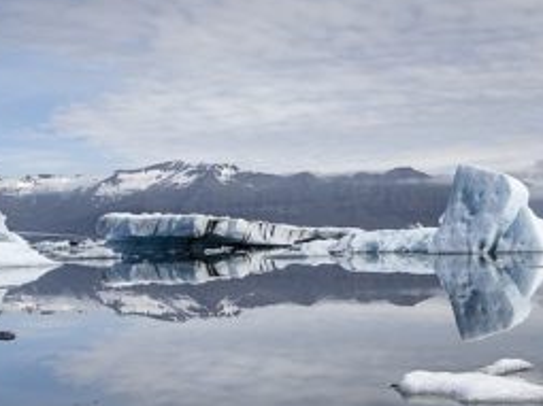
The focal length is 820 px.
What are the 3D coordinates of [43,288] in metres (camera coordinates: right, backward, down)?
(-5.73, -23.52, 2.31)

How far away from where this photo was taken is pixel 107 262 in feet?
135

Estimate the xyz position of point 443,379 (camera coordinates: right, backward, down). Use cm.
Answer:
(156, -711, 159)

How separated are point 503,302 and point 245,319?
503 cm

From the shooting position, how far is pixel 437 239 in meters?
37.8

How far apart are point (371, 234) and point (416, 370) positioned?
119 ft

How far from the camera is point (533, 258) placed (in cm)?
3389

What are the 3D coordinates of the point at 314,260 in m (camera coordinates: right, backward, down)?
(2.20, -38.13, 2.70)

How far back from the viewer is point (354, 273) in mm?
27004

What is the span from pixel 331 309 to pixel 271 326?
2523 mm

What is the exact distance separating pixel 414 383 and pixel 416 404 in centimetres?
46

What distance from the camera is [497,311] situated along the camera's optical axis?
13781 mm

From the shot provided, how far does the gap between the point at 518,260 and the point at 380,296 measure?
57.7 feet

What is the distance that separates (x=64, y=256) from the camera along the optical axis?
47056 millimetres

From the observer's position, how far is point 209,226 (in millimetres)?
44338

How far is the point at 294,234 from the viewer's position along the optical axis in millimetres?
49411

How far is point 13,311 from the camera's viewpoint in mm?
16646
